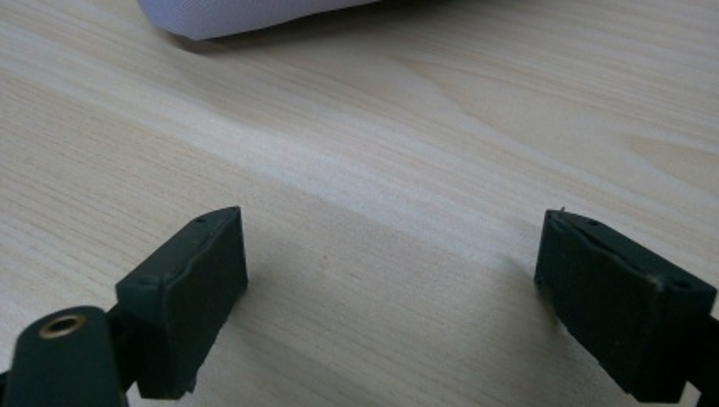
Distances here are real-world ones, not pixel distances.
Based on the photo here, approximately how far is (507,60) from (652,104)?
0.181 feet

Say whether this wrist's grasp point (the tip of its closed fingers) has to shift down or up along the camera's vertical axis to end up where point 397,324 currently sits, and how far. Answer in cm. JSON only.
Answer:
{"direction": "down", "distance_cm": 2.6}

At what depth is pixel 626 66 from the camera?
0.147 m

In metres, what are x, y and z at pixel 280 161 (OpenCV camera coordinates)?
(-0.026, -0.014, 0.123)

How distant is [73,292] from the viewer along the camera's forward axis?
4.01 inches

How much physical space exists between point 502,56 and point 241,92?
4.12 inches

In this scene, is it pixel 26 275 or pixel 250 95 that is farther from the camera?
pixel 250 95

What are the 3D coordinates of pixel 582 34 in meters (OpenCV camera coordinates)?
(0.096, -0.072, 0.156)

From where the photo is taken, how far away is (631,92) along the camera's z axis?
0.460ft

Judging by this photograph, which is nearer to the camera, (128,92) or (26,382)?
(26,382)

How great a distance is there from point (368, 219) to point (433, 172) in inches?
1.09

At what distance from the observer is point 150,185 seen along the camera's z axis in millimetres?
119

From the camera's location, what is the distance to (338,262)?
0.350ft

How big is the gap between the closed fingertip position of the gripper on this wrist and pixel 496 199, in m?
0.036

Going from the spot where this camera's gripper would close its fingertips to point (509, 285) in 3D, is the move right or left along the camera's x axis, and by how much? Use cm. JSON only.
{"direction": "right", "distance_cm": 3.4}

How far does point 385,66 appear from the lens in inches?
5.74

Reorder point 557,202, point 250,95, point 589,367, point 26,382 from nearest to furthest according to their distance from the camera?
point 26,382 → point 589,367 → point 557,202 → point 250,95

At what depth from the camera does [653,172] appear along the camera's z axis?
0.403 feet

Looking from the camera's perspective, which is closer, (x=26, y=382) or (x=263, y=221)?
(x=26, y=382)

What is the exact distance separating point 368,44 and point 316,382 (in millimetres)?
126

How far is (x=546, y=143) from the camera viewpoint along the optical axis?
0.420 ft

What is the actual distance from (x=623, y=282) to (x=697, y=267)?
68 millimetres

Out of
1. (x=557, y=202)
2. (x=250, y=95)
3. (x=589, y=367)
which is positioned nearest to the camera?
(x=589, y=367)

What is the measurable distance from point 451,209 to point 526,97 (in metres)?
0.059

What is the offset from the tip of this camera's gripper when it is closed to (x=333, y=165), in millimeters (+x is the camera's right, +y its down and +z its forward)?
(-17, -19, 11)

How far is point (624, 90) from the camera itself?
14.1 cm

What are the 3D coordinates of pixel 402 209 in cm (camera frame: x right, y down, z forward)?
(1.4, 0.2, 11.5)
